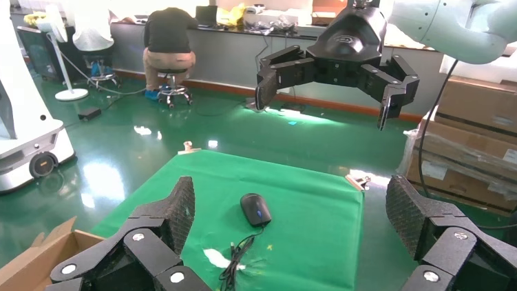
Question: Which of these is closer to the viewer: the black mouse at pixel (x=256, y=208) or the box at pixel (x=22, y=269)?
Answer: The box, it seems.

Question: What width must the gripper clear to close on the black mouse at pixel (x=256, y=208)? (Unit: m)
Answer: The black mouse at pixel (x=256, y=208): about 0.057 meters.

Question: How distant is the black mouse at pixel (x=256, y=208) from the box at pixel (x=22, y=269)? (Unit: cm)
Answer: ~44.8 centimeters

